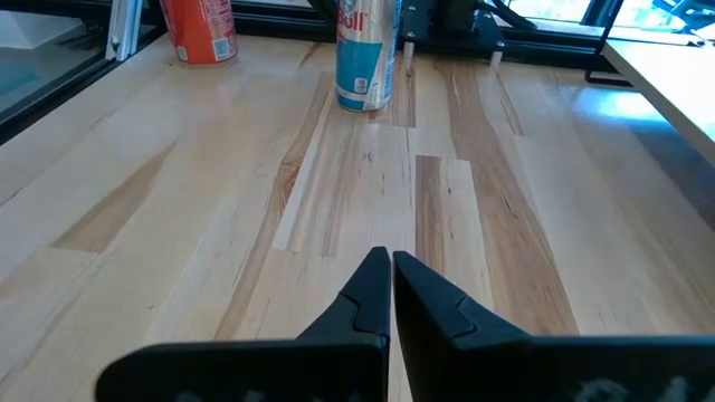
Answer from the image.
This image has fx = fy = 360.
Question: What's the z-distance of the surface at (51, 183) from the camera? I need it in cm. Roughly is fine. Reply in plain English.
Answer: It's 25 cm away.

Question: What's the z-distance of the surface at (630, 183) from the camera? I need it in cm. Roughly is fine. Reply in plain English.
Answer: It's 29 cm away.

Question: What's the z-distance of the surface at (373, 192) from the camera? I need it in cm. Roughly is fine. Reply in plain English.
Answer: It's 26 cm away.

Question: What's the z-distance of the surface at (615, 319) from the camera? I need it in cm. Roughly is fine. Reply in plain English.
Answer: It's 20 cm away.

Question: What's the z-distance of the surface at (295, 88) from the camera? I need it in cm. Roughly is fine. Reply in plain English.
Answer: It's 37 cm away.

